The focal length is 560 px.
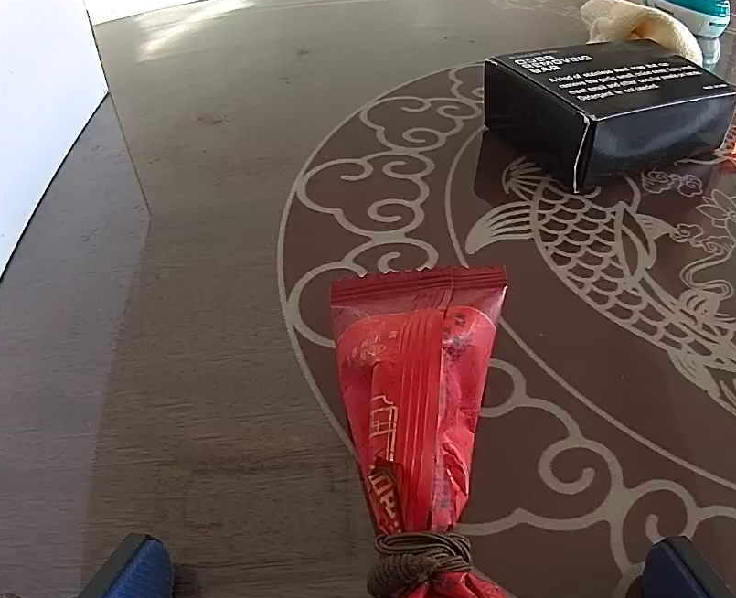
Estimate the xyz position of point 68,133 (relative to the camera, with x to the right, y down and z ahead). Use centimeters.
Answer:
(-14.8, -8.7, 24.4)

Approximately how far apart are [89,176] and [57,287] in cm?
7.3

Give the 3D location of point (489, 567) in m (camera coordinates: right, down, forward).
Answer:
(0.025, 0.055, 0.106)

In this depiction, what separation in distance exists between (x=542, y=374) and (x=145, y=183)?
0.557ft

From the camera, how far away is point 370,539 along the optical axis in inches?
4.42

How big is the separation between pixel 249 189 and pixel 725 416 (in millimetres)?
175

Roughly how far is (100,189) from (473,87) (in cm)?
17.7

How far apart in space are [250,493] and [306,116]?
0.573ft

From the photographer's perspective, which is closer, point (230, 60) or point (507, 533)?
point (507, 533)

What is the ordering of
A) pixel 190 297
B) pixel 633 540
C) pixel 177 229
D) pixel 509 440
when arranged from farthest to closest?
pixel 177 229 > pixel 190 297 > pixel 509 440 > pixel 633 540

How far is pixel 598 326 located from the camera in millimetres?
150

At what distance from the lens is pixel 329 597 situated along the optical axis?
0.339ft

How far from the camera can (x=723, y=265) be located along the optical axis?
16.7 cm

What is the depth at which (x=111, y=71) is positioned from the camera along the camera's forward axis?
0.322m

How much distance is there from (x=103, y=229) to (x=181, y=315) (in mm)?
66

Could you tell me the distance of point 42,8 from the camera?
0.675ft

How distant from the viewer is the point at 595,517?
0.365 feet

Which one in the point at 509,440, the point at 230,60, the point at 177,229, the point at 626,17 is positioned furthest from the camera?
the point at 230,60

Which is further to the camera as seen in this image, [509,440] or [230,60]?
[230,60]

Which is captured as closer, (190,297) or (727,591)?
(727,591)

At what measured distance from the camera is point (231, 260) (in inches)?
6.95

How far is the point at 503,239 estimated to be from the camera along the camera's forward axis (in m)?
0.177

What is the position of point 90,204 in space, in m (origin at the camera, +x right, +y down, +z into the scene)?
(-0.113, -0.042, 0.210)
